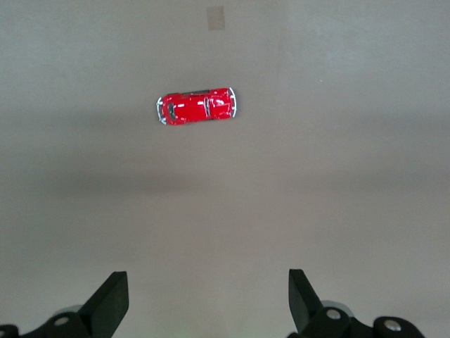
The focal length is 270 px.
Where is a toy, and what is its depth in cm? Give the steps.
Location: (195, 106)
Edges: (156, 111), (236, 102)
Size in the image = √((236 - 156)² + (111 - 102)²) = 81 px
Physical size ≈ 12.1 cm
Depth = focal length · physical size / size in the image = 270 · 12.1 / 81 = 40.3 cm
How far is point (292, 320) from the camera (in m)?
0.581
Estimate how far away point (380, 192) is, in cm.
48.3
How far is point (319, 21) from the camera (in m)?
0.386
